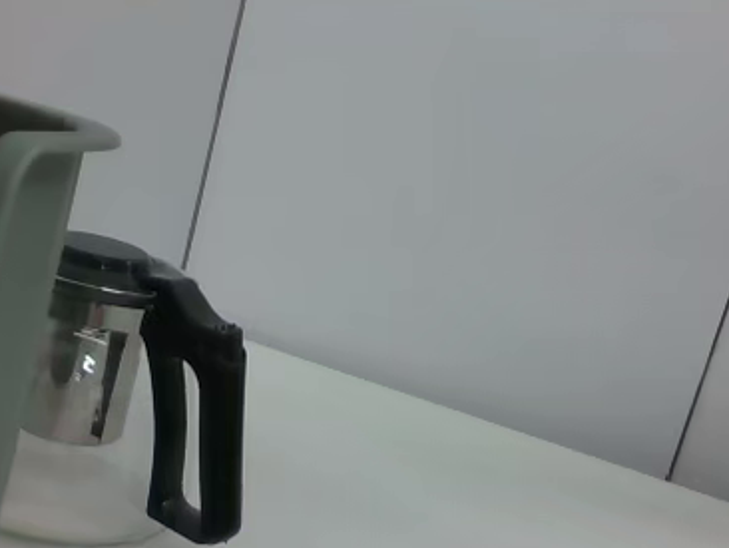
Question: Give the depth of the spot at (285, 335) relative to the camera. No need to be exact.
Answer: 91 cm

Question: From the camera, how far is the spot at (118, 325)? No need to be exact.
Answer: 48 cm

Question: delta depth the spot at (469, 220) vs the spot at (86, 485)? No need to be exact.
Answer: 35 cm

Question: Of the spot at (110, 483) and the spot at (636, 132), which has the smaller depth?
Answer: The spot at (110, 483)

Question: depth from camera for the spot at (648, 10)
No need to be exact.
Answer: 82 cm

